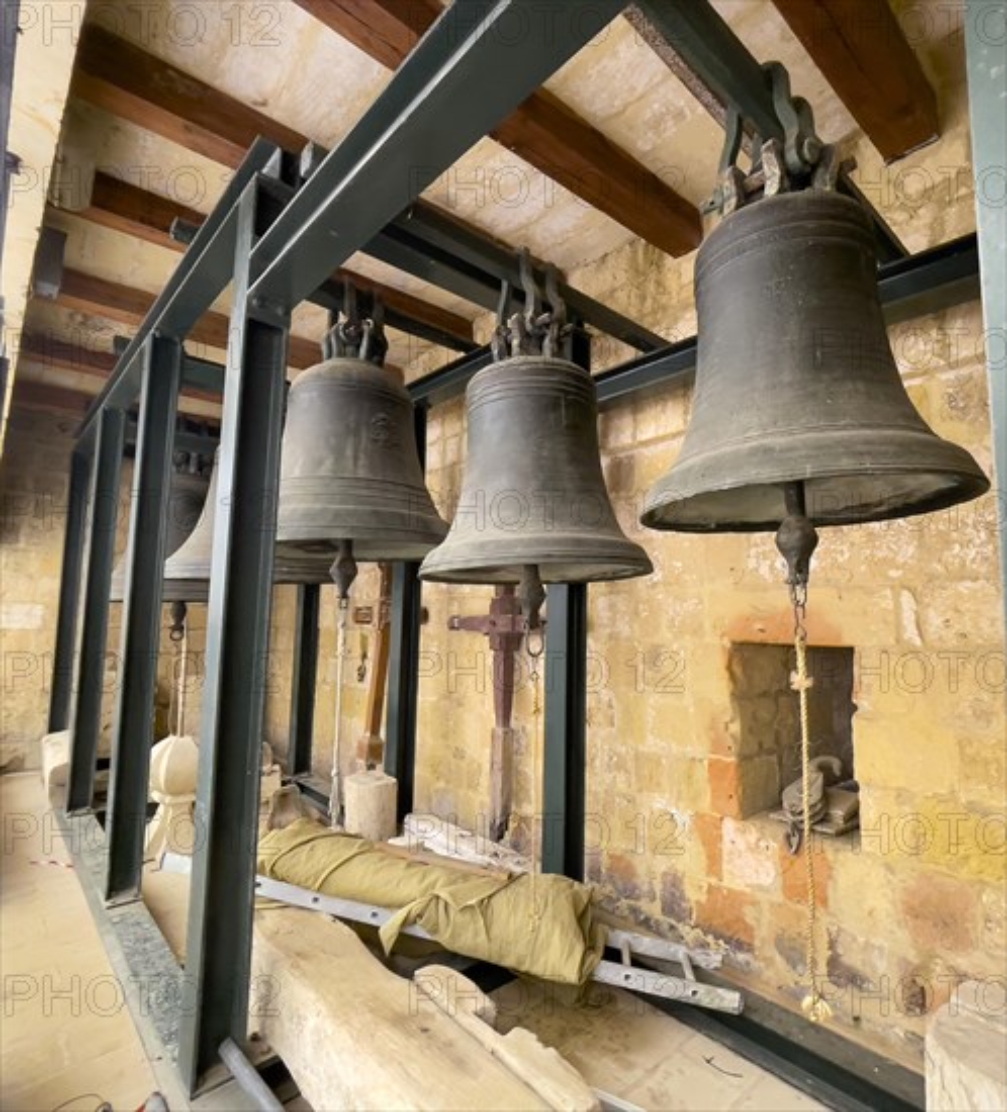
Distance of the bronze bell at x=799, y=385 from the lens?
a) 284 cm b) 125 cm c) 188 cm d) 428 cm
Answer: c
